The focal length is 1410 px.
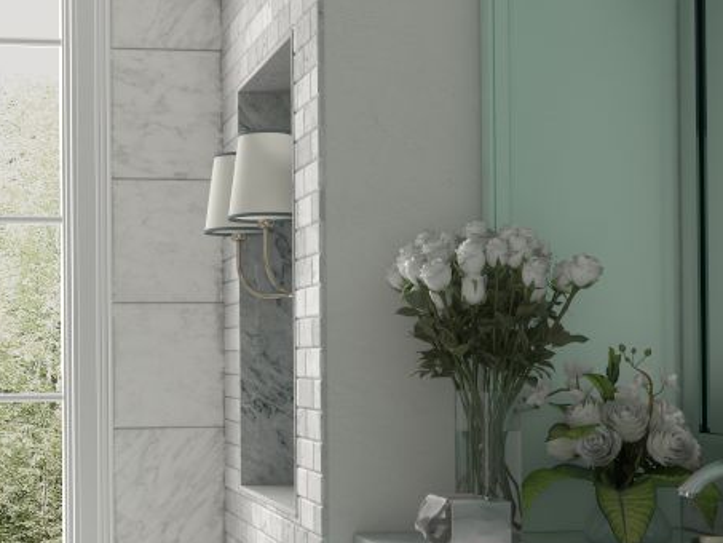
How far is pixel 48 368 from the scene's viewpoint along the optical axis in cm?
899

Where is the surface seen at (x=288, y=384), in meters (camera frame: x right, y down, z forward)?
(-0.20, 0.31, 3.92)

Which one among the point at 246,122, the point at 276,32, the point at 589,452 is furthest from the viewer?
the point at 246,122

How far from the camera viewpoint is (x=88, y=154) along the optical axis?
409 cm

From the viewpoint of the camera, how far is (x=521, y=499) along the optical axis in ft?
9.24

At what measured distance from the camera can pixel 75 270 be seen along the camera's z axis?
406 centimetres

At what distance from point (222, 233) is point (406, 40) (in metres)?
0.95

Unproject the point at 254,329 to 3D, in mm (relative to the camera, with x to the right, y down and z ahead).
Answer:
(-296, 161, 3902)

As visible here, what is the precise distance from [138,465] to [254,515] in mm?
535

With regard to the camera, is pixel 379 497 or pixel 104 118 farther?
pixel 104 118

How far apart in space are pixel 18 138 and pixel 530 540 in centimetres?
680

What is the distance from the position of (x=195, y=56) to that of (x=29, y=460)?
5.34 meters

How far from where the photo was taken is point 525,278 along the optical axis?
8.91 feet

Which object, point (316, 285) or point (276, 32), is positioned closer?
point (316, 285)

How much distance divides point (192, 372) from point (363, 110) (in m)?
1.35

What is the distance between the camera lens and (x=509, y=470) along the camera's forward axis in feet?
9.14

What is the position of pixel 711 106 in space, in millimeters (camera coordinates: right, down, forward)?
(719, -340, 3064)

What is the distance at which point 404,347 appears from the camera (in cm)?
305

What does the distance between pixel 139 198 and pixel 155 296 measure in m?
0.29

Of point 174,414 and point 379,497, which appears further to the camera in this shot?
point 174,414

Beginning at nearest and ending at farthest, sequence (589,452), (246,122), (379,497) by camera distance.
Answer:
1. (589,452)
2. (379,497)
3. (246,122)

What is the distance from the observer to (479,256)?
8.91 feet

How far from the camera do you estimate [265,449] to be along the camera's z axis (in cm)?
389
